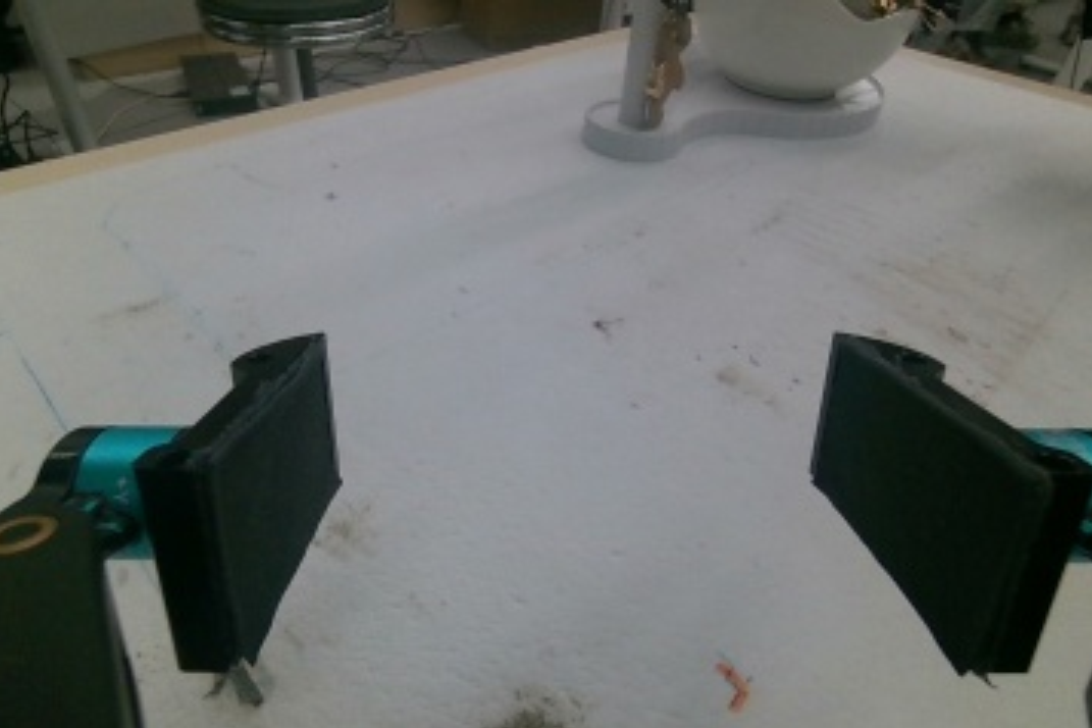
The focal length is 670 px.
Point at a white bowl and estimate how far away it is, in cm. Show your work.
Pixel: (793, 50)
Edges: (705, 50), (894, 50)
Span in the image = 894 - 705 = 189 px
Real span: about 11.0 cm
Distance = focal length * real span / span in the image = 670 * 11.0 / 189 = 39.0 cm
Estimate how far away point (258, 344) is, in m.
0.241
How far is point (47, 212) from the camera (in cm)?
30.1
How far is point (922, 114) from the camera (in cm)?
46.9
